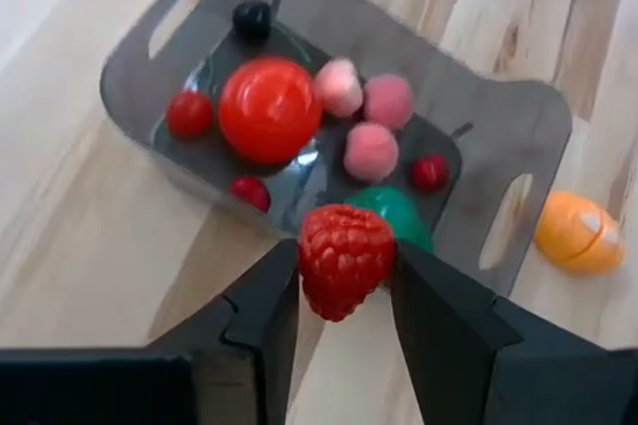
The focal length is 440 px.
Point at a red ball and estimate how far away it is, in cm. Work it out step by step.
Position in the image: (190, 107)
Endpoints: (188, 91), (188, 138)
Size in pixels = 138 - 91 = 47 px
Physical size ~ 2.6 cm
Distance = focal length * physical size / size in pixels = 440 * 2.6 / 47 = 24.3 cm
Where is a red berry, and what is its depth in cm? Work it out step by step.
Position in the image: (345, 235)
Endpoints: (346, 205), (346, 315)
Size in pixels = 315 - 205 = 110 px
Physical size ~ 2.6 cm
Distance = focal length * physical size / size in pixels = 440 * 2.6 / 110 = 10.4 cm
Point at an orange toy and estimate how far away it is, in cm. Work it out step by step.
Position in the image: (576, 236)
Endpoints: (570, 270), (592, 202)
Size in pixels = sqrt((592 - 570)**2 + (270 - 202)**2) = 71 px
Physical size ~ 4.6 cm
Distance = focal length * physical size / size in pixels = 440 * 4.6 / 71 = 28.5 cm
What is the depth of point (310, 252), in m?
0.101
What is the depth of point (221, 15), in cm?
27.0
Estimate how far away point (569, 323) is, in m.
0.289
